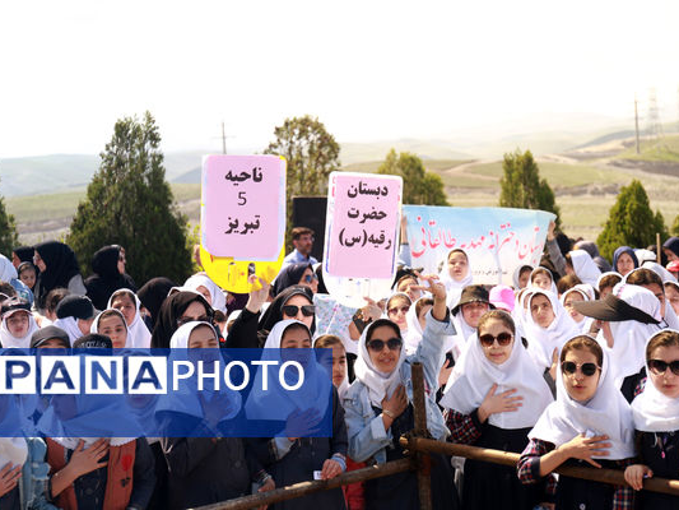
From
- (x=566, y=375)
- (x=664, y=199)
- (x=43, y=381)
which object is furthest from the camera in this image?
(x=664, y=199)

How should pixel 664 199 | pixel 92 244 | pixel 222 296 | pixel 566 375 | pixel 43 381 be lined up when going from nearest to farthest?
pixel 566 375
pixel 43 381
pixel 222 296
pixel 92 244
pixel 664 199

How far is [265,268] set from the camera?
594 cm

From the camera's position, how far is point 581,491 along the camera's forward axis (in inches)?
143

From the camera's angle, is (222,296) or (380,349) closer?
(380,349)

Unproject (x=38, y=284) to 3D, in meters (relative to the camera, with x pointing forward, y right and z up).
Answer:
(8.81, -3.10, -0.31)

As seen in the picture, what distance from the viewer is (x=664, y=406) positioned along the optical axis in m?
3.39

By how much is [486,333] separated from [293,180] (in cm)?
1538

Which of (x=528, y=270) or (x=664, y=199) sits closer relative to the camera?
(x=528, y=270)

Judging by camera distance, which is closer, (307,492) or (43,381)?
(307,492)

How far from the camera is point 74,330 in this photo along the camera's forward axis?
6.36 metres

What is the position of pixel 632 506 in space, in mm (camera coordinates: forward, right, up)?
(3452, 1198, -1029)

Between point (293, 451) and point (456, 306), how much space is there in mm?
2109

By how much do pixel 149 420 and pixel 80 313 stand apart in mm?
2644

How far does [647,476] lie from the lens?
332 centimetres

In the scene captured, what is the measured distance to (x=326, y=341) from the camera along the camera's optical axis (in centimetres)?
450

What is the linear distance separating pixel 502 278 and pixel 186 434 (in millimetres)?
6827

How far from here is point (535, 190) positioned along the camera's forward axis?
74.5 feet

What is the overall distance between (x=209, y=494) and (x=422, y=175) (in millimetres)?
24961

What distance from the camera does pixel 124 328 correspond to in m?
5.13

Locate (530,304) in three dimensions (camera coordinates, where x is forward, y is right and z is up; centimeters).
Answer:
(580, 131, -34)

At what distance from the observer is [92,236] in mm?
13625

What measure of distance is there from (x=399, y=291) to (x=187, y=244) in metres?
9.47
